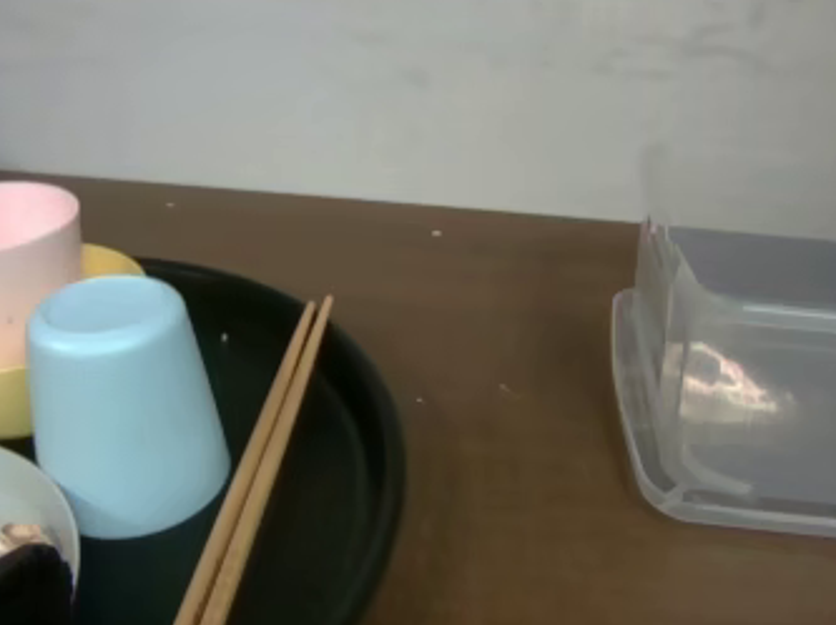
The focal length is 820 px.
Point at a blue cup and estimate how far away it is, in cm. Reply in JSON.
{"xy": [136, 460], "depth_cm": 30.4}
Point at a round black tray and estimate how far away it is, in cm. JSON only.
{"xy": [325, 540], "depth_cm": 32.5}
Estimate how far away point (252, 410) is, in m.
0.39
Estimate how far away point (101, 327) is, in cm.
29.6
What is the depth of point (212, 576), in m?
0.29
